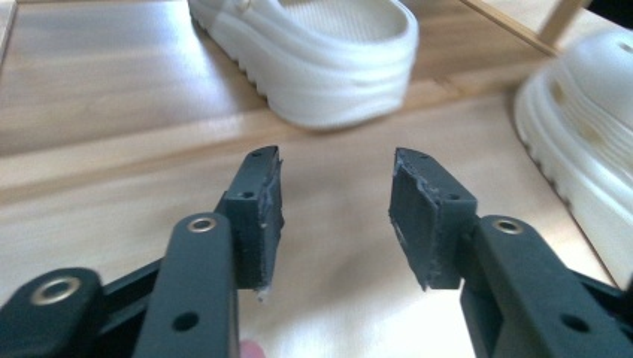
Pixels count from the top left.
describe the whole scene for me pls A dark two-jaw gripper is open over a light wood surface that looks like a shelf or rack. Two white clog-style shoes sit beyond it, one near the top center and one cut off at the right edge. A small pink bit of something shows at the bottom, and the image is a bit blurry.
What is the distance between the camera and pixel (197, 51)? About 9.5 inches
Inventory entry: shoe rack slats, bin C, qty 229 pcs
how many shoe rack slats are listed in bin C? The entry lists 229 pcs.
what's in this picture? An open dark gripper in front of two white clog-like shoes on a light wooden surface.
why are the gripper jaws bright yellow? They aren't yellow, the jaws are dark grey to black.
